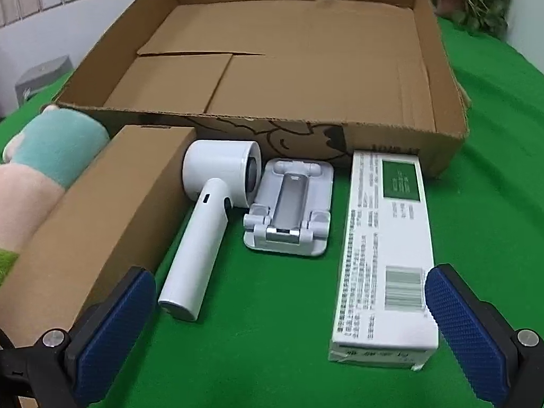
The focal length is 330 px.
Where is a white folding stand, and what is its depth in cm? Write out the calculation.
Position in the image: (291, 210)
Endpoints: (252, 204), (329, 210)
Apparent span = √((329 − 252)² + (210 − 204)²) = 77 px
Real span ≈ 6.6 cm
Depth = focal length × real span ÷ apparent span = 330 × 6.6 ÷ 77 = 28.3 cm
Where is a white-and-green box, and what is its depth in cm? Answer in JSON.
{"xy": [386, 244], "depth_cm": 22.5}
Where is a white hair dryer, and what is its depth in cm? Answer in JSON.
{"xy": [210, 223], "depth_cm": 24.5}
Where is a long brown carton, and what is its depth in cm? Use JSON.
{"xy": [104, 223], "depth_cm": 21.0}
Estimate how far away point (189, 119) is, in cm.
29.6
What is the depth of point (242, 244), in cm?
27.5
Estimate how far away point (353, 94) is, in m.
0.375
